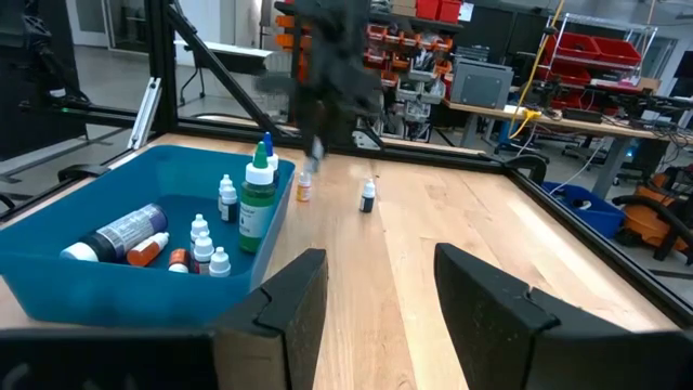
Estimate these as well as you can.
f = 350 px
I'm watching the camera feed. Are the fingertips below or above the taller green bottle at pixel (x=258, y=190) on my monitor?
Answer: In the photo, the fingertips are below the taller green bottle at pixel (x=258, y=190).
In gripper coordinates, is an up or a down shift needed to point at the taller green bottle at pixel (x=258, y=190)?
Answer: In the gripper's own frame, the vertical direction toward the taller green bottle at pixel (x=258, y=190) is down.
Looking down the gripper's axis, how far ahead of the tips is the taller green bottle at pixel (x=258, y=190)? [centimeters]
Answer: Still 23.1 centimeters.
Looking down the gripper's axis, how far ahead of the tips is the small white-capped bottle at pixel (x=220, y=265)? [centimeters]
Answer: Still 15.2 centimeters.
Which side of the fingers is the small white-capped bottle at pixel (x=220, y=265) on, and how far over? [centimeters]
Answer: Roughly 11.6 centimeters left for the small white-capped bottle at pixel (x=220, y=265).
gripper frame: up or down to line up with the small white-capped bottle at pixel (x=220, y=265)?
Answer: To aim directly at the small white-capped bottle at pixel (x=220, y=265), the end effector must shift, in its own frame, down.
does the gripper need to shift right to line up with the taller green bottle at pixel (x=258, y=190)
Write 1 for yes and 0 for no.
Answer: 0
